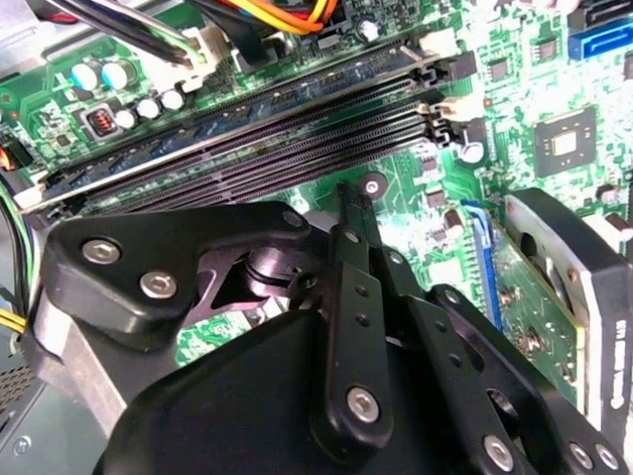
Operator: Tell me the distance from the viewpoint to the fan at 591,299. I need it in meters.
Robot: ~0.096 meters.
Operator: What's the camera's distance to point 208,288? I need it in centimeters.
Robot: ~10.1 centimeters.
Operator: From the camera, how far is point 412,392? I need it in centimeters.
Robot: ~8.1 centimeters.
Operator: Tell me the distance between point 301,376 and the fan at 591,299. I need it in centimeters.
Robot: ~7.4 centimeters.
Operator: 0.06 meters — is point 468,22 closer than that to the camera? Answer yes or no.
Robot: No.
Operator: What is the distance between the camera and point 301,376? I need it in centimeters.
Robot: ~7.3 centimeters.
